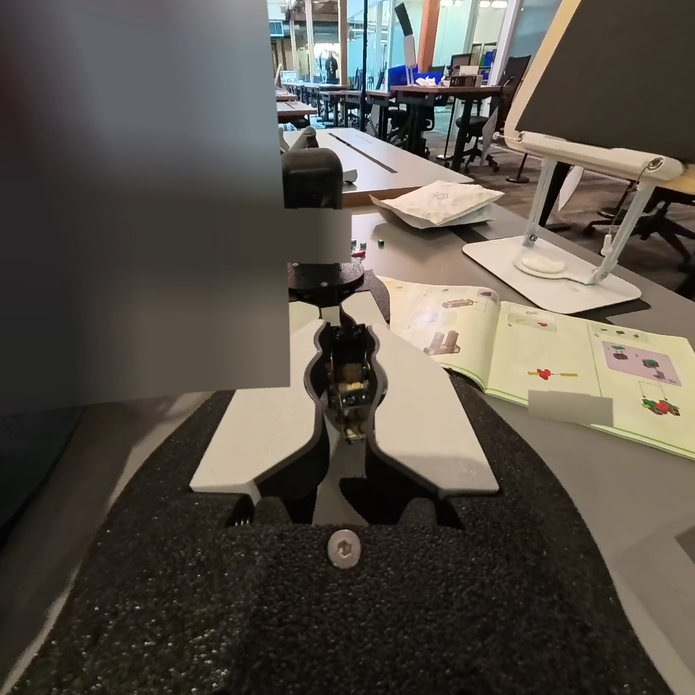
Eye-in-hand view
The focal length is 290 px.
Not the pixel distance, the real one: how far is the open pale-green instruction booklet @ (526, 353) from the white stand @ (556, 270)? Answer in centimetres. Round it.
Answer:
21 cm.
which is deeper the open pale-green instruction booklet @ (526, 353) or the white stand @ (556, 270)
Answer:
The white stand.
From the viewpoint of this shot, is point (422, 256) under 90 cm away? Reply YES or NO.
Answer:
YES.
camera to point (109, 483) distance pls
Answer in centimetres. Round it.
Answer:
23 cm.
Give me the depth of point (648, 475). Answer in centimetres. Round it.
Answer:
23 cm.
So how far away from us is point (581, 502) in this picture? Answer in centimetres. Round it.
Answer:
21 cm.
